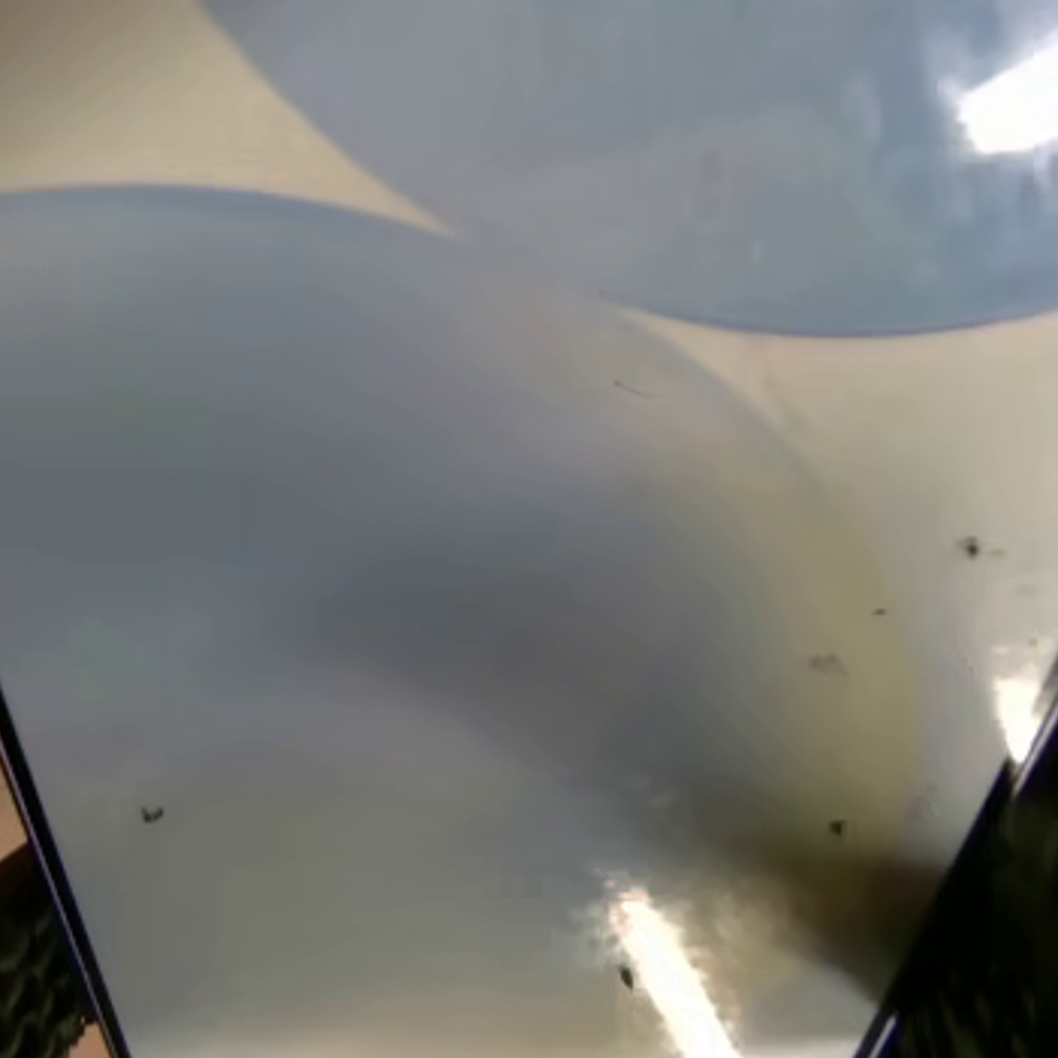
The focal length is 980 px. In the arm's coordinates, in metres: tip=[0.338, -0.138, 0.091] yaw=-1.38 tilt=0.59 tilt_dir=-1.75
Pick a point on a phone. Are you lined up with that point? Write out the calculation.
Phone: at (592, 495)
Going straight down, the gripper lands at: (447, 892)
Gap right in the image ≈ 0.007 m
Gap up in the image ≈ 0.048 m
Image right, in the arm's axes = (cos(yaw), sin(yaw)) = (cos(-1.38), sin(-1.38)) = (0.190, -0.982)
Image up, in the arm's axes = (-sin(yaw), cos(yaw)) = (0.982, 0.190)
Move = gap right * image right + gap up * image up = 0.007 * (0.190, -0.982) + 0.048 * (0.982, 0.190) = (0.048, 0.002) m
Target = tip + move = (0.338, -0.138) + (0.048, 0.002) = (0.386, -0.136) m
Distance to move = sqrt(0.048^2 + 0.002^2) = 0.048 m
Lined up (within 0.02 m)? 0.048 >= 0.02, so no
